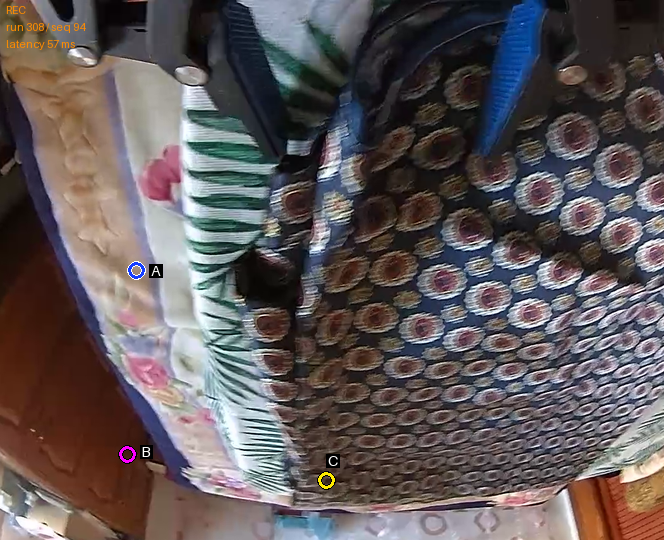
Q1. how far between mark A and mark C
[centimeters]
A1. 39.9

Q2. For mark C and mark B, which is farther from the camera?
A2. mark B

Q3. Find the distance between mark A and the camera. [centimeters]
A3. 49.1

